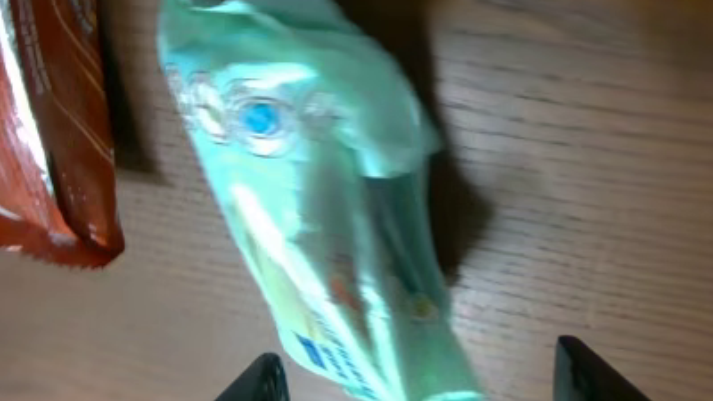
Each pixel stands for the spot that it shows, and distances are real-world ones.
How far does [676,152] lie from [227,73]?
0.103 metres

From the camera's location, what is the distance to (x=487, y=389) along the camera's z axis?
0.624 feet

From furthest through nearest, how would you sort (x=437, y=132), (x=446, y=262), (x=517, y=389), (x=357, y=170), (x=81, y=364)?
(x=81, y=364)
(x=517, y=389)
(x=446, y=262)
(x=437, y=132)
(x=357, y=170)

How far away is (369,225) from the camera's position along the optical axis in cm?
11.4

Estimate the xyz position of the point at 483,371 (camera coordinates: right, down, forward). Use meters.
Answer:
(0.042, 0.055, 0.187)

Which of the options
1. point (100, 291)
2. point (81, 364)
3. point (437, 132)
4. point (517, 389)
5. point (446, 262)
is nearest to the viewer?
point (437, 132)

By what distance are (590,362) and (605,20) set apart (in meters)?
0.076

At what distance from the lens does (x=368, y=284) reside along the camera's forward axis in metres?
0.117

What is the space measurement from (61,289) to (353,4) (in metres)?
0.154

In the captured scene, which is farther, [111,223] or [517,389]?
[517,389]

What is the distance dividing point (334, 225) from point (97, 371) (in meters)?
0.172

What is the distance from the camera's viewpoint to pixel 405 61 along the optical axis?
0.136 m

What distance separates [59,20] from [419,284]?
0.326 ft

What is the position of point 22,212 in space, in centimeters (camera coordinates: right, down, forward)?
(-8.6, 0.3, 15.7)

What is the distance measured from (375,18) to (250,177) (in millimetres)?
49

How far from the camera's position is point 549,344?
0.173 m

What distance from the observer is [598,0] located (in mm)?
117

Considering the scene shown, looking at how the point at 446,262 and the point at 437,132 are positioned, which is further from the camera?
the point at 446,262

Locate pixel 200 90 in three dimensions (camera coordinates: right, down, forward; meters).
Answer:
(-0.029, -0.021, 0.110)

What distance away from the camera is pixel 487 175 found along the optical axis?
147 mm

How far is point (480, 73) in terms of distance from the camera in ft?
0.436

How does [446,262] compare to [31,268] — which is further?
[31,268]

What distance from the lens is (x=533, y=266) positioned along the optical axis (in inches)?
6.26
